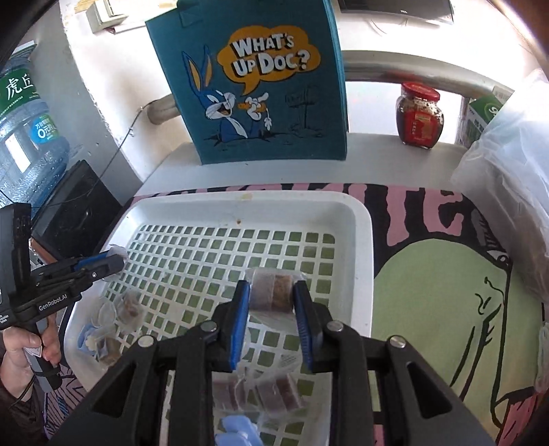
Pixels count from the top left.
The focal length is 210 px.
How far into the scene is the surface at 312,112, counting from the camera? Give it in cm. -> 24.7 centimetres
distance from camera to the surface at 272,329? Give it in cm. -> 14.5 centimetres
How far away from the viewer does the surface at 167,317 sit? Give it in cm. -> 16.9 centimetres
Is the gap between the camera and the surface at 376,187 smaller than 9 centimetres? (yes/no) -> no
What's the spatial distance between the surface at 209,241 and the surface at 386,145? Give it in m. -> 0.296 metres
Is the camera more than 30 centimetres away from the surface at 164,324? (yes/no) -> no
